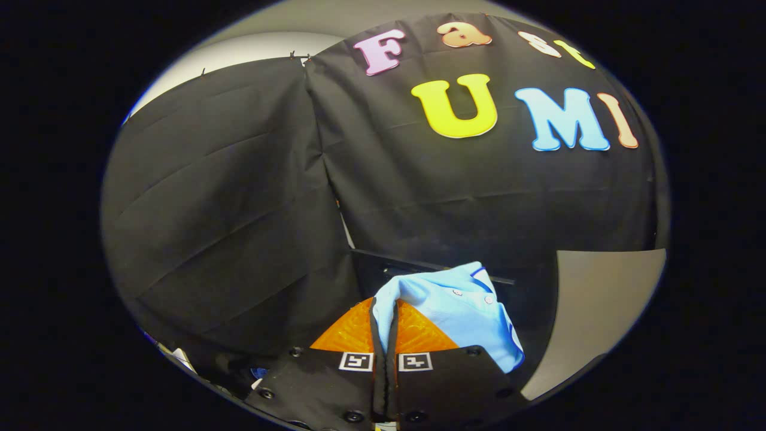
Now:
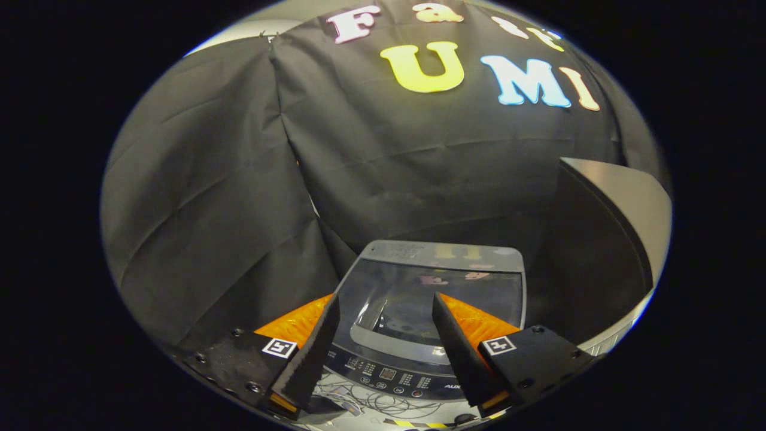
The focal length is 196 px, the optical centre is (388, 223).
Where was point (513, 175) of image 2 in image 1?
[539, 229]
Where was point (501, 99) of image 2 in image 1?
[536, 145]
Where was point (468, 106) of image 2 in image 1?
[500, 154]
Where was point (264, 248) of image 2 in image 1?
[302, 272]
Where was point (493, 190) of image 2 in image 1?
[517, 242]
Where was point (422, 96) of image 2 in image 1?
[454, 143]
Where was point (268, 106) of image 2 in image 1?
[310, 145]
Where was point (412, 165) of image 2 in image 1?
[441, 214]
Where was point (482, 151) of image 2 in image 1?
[510, 204]
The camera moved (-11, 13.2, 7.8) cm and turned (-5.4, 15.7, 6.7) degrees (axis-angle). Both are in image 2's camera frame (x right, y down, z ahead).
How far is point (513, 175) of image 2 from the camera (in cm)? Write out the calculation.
In image 1: (539, 229)
Lens distortion: too large to triangulate
Estimated depth ≈ 67.9 cm
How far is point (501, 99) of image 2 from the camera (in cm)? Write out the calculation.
In image 1: (536, 145)
Lens distortion: too large to triangulate
Estimated depth ≈ 53.1 cm
